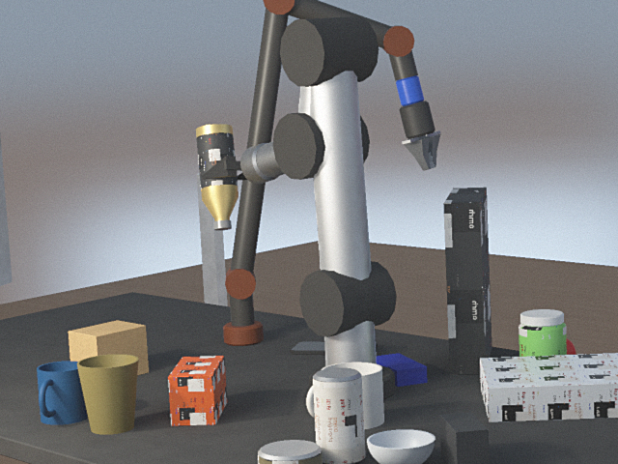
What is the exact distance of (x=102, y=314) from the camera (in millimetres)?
3184

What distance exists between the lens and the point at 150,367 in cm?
267.7

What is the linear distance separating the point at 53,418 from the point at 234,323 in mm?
570

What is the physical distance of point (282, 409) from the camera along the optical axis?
7.716 feet

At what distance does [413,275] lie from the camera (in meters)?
7.495

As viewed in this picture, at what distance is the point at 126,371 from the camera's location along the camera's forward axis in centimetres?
224.6

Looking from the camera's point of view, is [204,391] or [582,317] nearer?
[204,391]

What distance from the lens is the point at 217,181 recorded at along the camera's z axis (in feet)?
8.459

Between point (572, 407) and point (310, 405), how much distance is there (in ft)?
1.245

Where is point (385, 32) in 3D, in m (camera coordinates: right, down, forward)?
(0.140, -0.363, 2.777)

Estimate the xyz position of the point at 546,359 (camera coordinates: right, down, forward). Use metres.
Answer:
(0.369, 0.197, 2.369)

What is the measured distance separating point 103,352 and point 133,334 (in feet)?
0.222

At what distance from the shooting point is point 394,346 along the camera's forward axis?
2.746 meters

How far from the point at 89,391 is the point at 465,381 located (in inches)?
24.33

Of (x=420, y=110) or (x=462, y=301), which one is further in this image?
(x=420, y=110)

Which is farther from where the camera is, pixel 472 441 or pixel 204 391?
pixel 204 391

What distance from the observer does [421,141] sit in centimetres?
277.5
